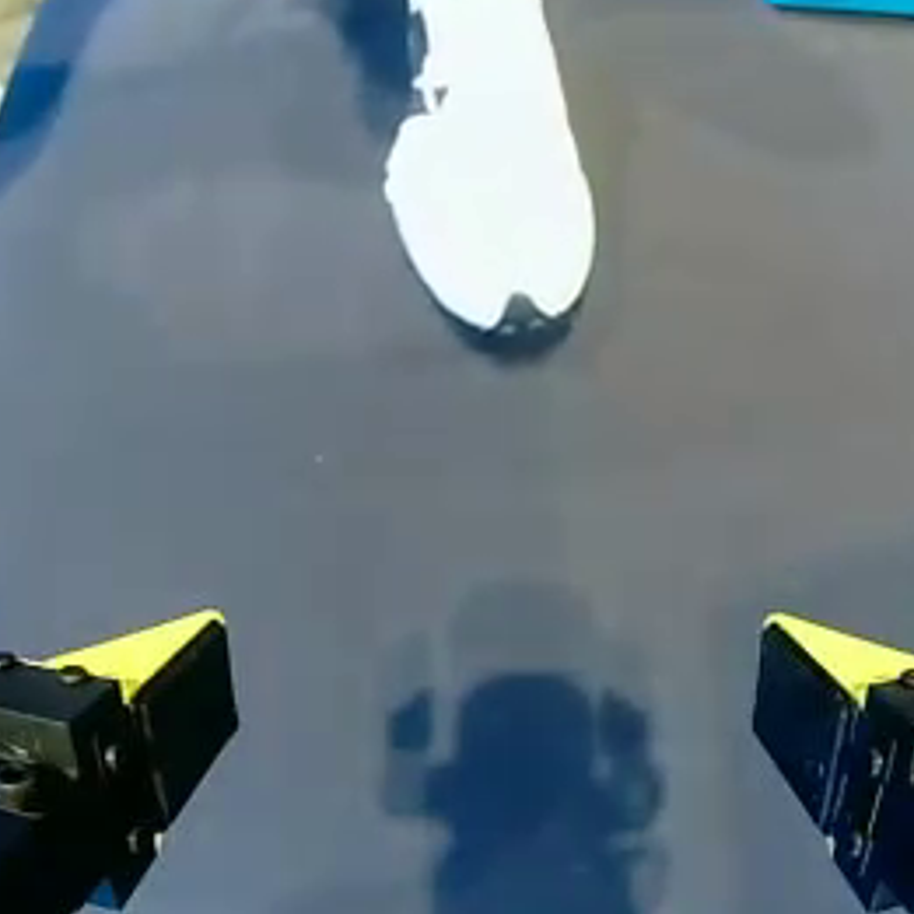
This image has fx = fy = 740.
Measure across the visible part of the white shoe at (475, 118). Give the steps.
Real span: about 9.1 cm
Endpoints: (397, 138), (560, 97)
Apparent span = sqrt((560 - 397)^2 + (138 - 97)^2) = 168 px
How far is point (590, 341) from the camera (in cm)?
40.8
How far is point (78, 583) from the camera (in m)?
0.367
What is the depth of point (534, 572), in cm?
36.5
